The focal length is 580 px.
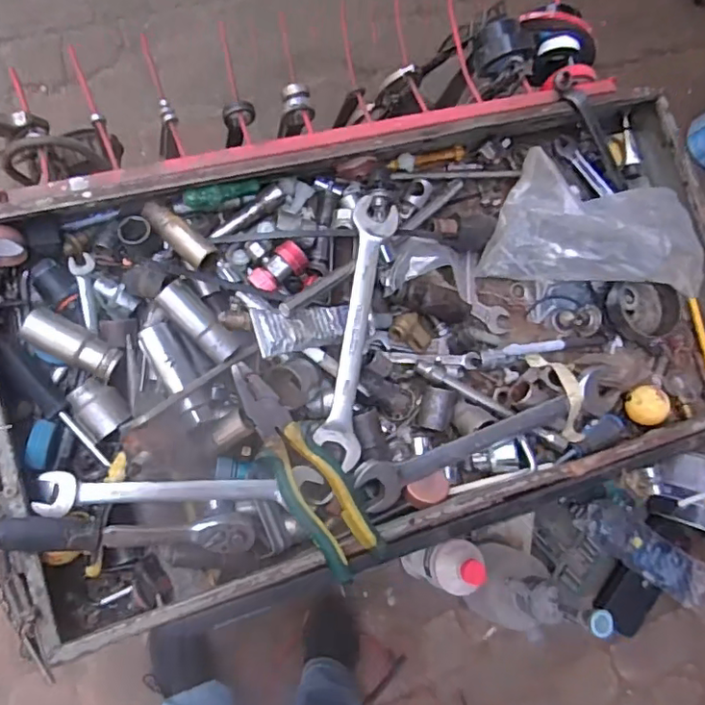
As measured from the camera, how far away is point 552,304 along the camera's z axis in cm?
60.5

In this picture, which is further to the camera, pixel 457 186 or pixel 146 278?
pixel 457 186

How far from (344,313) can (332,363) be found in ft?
0.15

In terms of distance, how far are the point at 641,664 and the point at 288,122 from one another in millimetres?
1380

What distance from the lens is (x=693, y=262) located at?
55.9 cm

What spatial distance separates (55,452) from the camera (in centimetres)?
45.4

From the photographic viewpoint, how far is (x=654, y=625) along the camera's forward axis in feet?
4.30

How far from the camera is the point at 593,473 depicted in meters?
0.54

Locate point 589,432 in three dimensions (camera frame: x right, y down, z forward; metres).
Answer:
(0.230, 0.078, 0.575)

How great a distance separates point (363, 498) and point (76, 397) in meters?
0.25

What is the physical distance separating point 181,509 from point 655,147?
23.96 inches

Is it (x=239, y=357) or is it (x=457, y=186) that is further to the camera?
(x=457, y=186)

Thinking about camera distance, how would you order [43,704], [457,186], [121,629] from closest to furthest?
[121,629] → [457,186] → [43,704]

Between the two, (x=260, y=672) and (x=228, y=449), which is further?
(x=260, y=672)

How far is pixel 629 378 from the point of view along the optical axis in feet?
1.92

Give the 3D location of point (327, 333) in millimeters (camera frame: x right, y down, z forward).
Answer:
(-22, -17, 500)

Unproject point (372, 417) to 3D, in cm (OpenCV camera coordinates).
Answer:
(1.7, 5.8, 51.4)

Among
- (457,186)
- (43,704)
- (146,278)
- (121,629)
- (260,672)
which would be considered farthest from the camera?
(260,672)

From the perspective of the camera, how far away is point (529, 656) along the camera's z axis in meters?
1.25

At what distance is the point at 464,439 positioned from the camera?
20.86 inches

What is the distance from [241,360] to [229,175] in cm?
15.8

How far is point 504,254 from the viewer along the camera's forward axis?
59.1cm

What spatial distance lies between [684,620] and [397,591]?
0.66 metres
